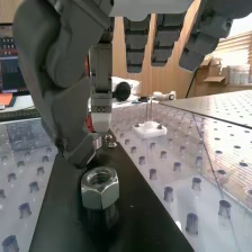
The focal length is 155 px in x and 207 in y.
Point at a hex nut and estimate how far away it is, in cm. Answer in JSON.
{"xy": [101, 197], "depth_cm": 7.2}
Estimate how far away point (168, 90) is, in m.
2.973
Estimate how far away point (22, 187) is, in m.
0.129
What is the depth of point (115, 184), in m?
0.077
